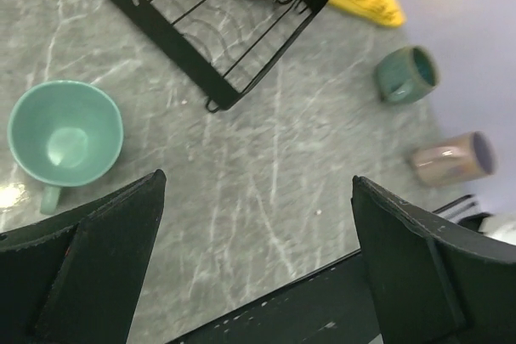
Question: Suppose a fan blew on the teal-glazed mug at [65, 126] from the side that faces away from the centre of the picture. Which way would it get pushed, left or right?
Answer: right

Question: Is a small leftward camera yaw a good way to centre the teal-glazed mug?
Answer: yes

